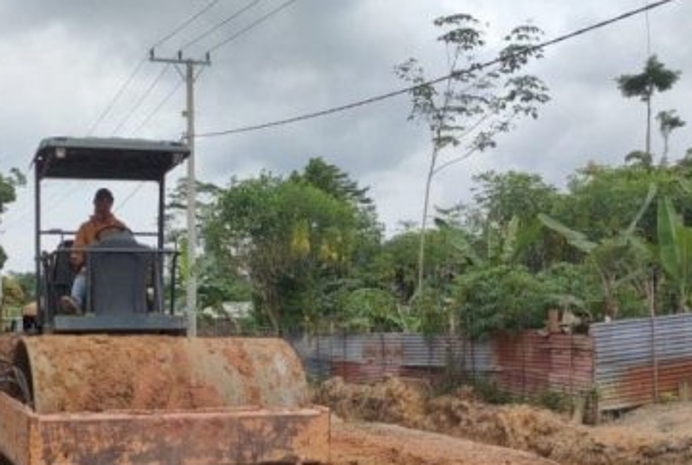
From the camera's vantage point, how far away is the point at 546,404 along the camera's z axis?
16.6 m

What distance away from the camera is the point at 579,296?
60.9ft

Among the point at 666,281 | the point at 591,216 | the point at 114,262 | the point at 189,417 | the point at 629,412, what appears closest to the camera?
the point at 189,417

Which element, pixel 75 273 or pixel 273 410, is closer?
pixel 273 410

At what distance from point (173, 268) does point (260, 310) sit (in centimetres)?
2021

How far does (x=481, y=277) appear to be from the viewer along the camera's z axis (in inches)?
723

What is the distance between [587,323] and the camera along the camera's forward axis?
17.9 meters

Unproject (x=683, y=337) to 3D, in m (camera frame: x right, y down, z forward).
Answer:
(4.97, 1.58, 16.37)

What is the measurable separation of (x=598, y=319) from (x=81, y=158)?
1267cm

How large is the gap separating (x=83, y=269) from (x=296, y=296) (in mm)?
19161

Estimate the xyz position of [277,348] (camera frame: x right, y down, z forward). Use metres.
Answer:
(-0.46, 0.79, 7.07)

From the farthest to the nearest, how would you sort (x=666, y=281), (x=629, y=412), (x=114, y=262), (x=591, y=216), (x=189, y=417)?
(x=591, y=216), (x=666, y=281), (x=629, y=412), (x=114, y=262), (x=189, y=417)

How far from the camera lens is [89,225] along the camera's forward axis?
8469 millimetres

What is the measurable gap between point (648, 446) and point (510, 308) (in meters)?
5.59

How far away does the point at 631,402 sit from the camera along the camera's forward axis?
1595 cm

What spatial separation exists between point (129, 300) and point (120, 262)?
1.02 feet

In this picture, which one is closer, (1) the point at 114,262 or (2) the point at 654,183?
(1) the point at 114,262

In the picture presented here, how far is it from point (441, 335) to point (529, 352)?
101 inches

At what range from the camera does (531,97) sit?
81.2ft

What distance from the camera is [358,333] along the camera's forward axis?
2317 centimetres

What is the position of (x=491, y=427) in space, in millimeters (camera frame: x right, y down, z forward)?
(2043, 2785, 15179)

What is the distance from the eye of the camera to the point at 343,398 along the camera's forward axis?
65.2ft

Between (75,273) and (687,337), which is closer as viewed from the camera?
(75,273)
